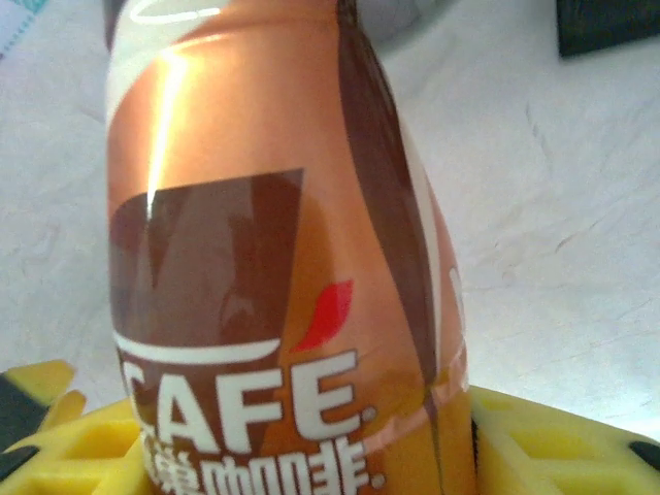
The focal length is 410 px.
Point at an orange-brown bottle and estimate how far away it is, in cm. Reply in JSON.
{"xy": [287, 315], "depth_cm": 5.4}
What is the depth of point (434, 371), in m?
0.063
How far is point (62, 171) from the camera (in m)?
0.471
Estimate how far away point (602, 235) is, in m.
0.235
